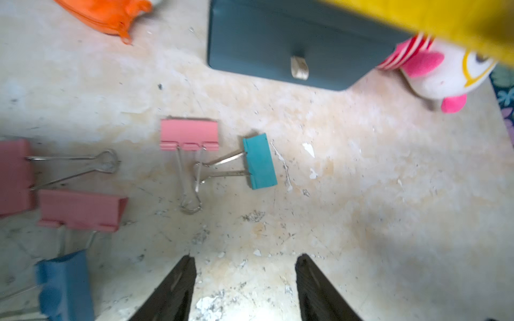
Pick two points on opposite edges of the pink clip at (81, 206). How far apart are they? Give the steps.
True size ≈ 2.7 cm
Endpoints: (80, 229), (83, 192)
Size in the image = √((83 − 80)² + (229 − 192)²) = 37 px
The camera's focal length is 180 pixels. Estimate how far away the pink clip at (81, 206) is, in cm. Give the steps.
Depth = focal length × true size / size in the image = 180 × 2.7 / 37 = 13.1 cm
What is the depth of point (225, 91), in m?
0.204
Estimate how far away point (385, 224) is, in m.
0.222
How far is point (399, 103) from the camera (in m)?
0.285
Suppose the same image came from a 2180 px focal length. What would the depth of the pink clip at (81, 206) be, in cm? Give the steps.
Depth = focal length × true size / size in the image = 2180 × 2.7 / 37 = 159.1 cm
